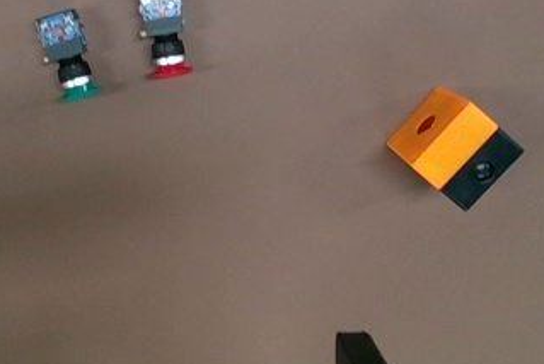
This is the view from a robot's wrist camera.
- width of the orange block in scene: 7.1 cm
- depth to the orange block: 54.4 cm
